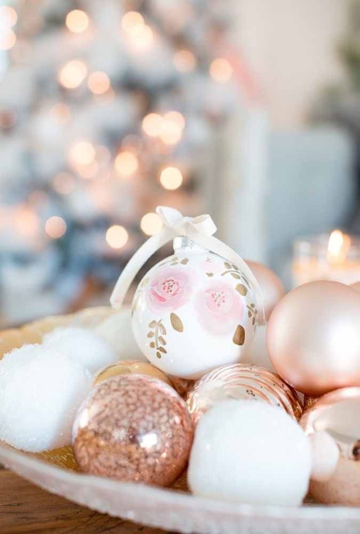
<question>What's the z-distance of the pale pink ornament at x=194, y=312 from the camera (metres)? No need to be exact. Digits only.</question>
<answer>0.65</answer>
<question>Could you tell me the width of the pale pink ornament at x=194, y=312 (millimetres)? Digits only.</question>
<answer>83</answer>
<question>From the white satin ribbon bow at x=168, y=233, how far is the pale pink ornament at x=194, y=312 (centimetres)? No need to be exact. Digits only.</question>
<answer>8</answer>
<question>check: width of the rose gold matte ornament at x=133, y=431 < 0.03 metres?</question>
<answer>no</answer>
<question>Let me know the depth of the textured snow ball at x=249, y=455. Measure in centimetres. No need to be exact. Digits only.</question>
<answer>52</answer>
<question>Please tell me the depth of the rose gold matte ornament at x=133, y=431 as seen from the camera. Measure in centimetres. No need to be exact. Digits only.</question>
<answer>55</answer>
